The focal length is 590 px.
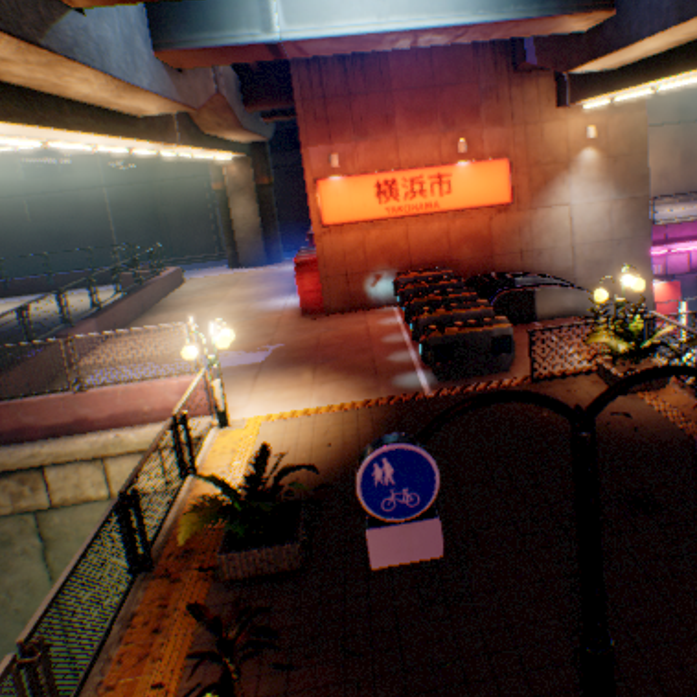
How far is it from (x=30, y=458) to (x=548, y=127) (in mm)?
17677

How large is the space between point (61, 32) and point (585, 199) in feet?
57.0

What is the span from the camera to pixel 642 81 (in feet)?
43.1

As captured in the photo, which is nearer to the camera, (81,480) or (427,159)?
(81,480)

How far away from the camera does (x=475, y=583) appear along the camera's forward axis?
7315mm

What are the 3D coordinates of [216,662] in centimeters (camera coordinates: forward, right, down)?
(697, -134, 326)

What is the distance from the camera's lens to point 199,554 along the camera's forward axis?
8.84 meters

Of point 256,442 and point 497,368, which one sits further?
point 497,368

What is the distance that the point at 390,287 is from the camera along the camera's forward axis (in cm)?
2081

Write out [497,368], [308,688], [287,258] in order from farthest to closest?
[287,258]
[497,368]
[308,688]

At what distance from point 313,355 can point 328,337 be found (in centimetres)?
167

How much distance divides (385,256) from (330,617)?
48.3ft

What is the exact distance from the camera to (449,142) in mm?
19270

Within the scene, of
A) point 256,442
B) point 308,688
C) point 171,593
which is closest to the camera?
point 308,688

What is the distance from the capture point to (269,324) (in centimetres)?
2077

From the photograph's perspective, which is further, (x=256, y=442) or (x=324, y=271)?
(x=324, y=271)

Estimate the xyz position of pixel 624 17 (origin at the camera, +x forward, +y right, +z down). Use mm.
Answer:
(10868, 5731, -6882)

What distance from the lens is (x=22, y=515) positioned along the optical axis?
1400 cm

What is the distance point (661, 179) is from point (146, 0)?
4603 cm

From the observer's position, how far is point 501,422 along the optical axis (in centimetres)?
1111

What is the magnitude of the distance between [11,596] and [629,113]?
73.2ft

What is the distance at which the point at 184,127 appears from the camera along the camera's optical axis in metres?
18.9

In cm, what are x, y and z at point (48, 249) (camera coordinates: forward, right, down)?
(4470, -2143, -759)
